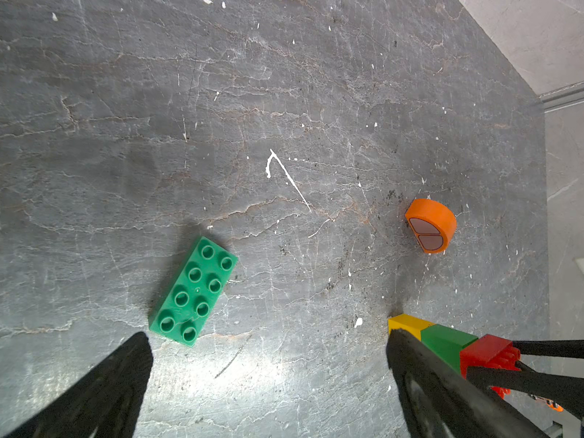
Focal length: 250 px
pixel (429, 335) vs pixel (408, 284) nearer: Pixel (429, 335).
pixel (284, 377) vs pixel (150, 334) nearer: Pixel (150, 334).
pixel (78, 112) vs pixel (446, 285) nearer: Pixel (78, 112).
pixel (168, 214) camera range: 17.4cm.
